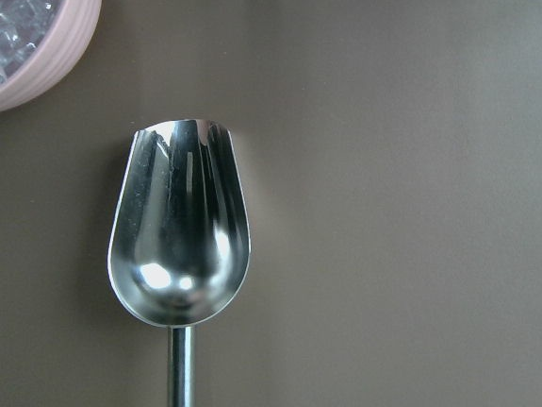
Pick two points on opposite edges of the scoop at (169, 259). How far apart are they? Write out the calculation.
True span ~ 9.8 cm
Endpoints: (109, 247), (245, 276)
Apparent span = sqrt((245 - 109)**2 + (276 - 247)**2) = 139 px
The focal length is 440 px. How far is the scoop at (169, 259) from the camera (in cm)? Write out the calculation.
Distance = focal length * true span / apparent span = 440 * 9.8 / 139 = 31.0 cm
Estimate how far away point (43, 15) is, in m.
0.29
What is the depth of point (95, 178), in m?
0.34
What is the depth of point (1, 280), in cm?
34.2
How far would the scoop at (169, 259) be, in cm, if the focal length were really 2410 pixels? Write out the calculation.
Distance = focal length * true span / apparent span = 2410 * 9.8 / 139 = 169.9 cm
